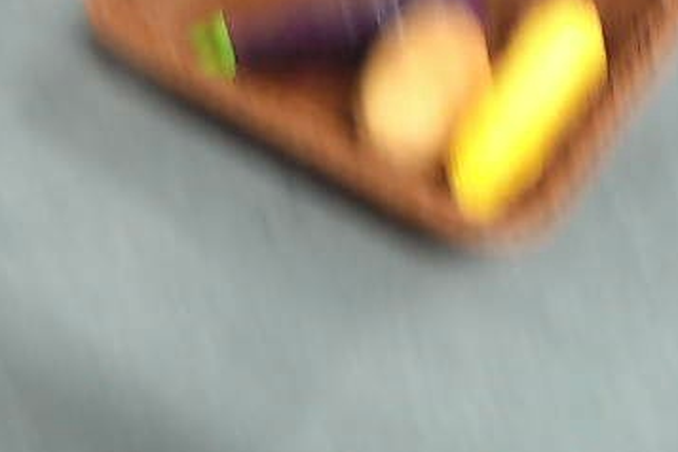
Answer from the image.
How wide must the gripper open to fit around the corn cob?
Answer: 49 mm
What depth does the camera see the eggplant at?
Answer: 494 mm
